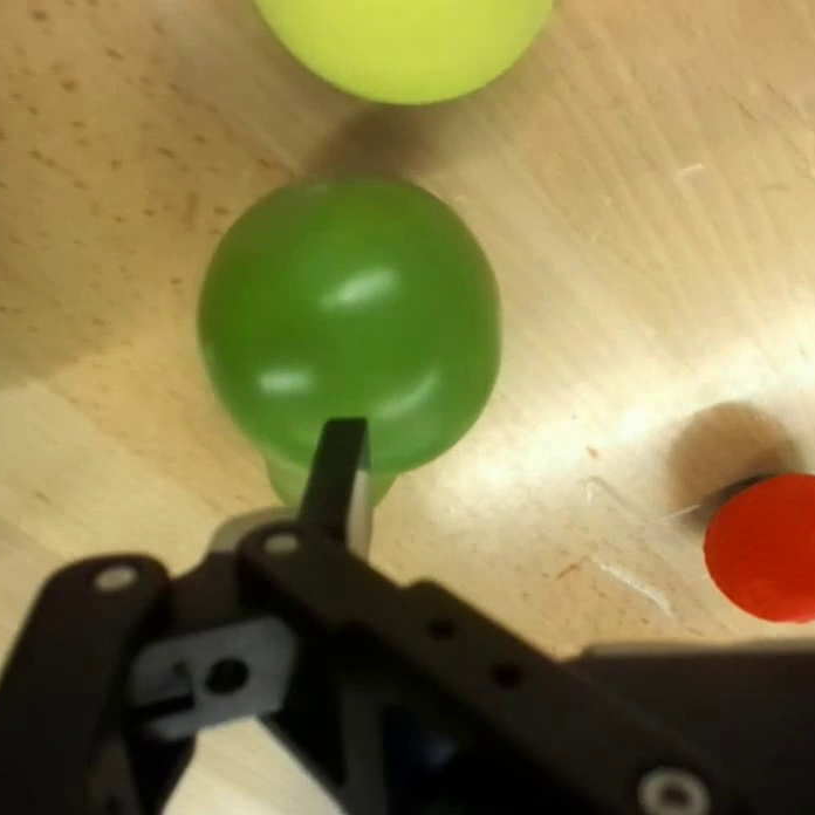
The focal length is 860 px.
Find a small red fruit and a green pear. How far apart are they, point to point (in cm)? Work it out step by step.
Small red fruit: at (780, 548), depth ≈ 23.9 cm
Green pear: at (347, 316), depth ≈ 15.8 cm
Offset in the image plane ≈ 12.1 cm
Depth offset = 23.9 - 15.8 = 8.1 cm
Total distance = √(offset in the image plane² + depth offset²) = √(12.1² + 8.1²) = 14.6 cm
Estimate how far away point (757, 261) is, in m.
0.230
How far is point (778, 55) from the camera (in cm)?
20.3
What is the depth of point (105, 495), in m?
0.241
